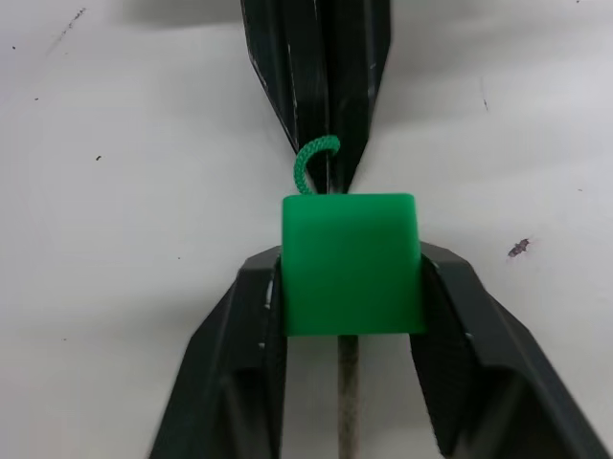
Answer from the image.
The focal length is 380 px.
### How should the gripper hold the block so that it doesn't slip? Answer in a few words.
Grip it firmly on opposite sides.

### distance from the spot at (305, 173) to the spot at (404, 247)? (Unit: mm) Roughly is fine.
Estimated: 34mm.

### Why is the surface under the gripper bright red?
The surface isn't red; it is a whitish grey with a few dark marks.

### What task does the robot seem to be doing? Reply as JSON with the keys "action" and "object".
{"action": "grasping or holding", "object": "green block"}

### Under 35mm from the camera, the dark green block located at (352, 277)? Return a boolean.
False

